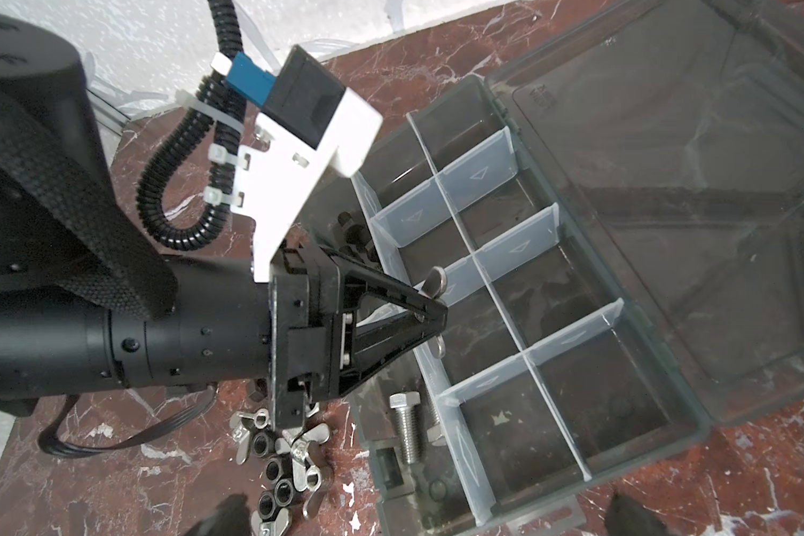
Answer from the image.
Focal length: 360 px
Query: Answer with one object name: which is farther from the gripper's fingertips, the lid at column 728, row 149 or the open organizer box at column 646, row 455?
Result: the lid
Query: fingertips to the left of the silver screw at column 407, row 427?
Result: no
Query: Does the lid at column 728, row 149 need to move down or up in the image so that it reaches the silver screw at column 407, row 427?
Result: down
